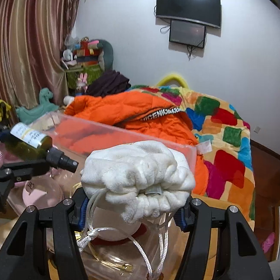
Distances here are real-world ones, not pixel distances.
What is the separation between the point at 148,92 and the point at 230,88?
3.830 feet

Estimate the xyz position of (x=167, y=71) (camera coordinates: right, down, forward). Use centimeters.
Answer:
(34.6, -83.6, 147.0)

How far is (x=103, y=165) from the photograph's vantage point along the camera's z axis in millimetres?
73

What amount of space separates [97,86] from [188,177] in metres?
0.959

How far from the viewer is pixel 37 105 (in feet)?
4.540

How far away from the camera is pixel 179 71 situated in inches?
55.27

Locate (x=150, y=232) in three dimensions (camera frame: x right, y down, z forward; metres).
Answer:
(0.015, 0.116, 0.138)

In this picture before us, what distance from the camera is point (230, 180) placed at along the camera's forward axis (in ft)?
1.214

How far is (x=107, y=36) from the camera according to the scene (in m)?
1.400

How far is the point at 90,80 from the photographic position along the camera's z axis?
144.8 cm

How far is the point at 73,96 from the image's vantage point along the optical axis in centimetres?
167.0

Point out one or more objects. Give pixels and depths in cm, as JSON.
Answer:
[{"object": "patchwork quilt", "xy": [226, 133], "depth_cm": 53.0}, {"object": "white fleece drawstring pouch", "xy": [140, 172], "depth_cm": 6.6}]

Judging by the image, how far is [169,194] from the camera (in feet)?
0.244

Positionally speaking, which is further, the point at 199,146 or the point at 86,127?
the point at 199,146

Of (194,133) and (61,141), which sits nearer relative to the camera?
(61,141)

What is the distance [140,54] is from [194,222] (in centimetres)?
178.5

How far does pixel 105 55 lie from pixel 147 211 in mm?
1875

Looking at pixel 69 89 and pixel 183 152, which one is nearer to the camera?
pixel 183 152
